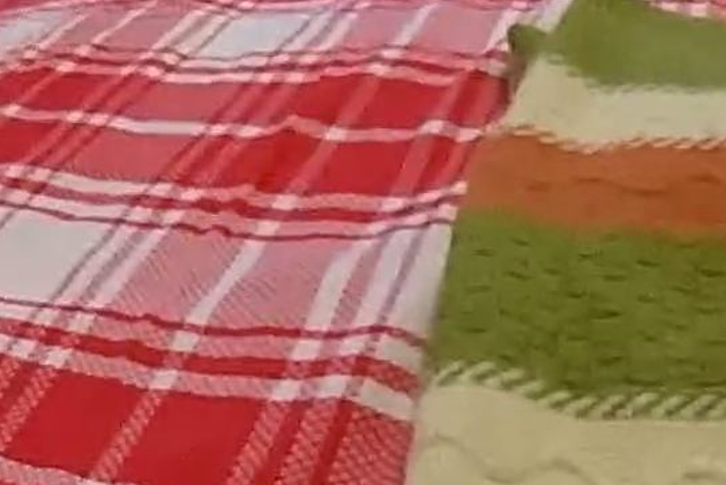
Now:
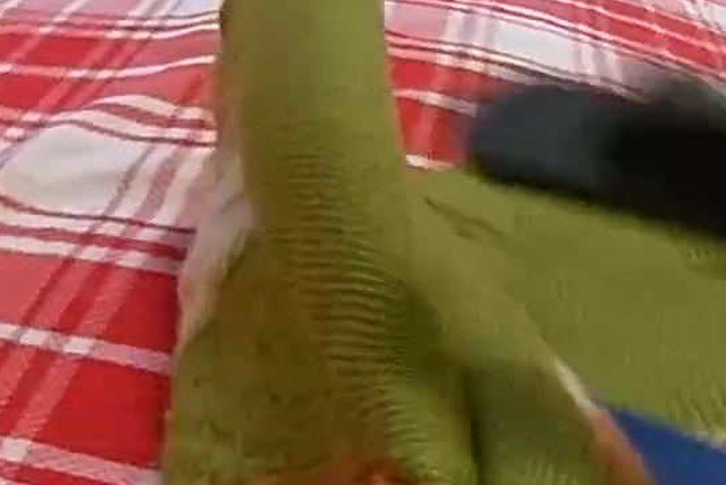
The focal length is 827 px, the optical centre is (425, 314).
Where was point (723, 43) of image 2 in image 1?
out of view
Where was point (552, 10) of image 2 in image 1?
out of view
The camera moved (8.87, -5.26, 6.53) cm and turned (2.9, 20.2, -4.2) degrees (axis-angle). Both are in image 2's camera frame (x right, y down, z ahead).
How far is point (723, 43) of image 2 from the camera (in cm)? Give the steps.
Same point in image 1: out of view, so can't triangulate
Estimated depth ≈ 50.4 cm
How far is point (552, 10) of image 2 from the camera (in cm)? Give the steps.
Same point in image 1: out of view, so can't triangulate
Estimated depth ≈ 46.2 cm
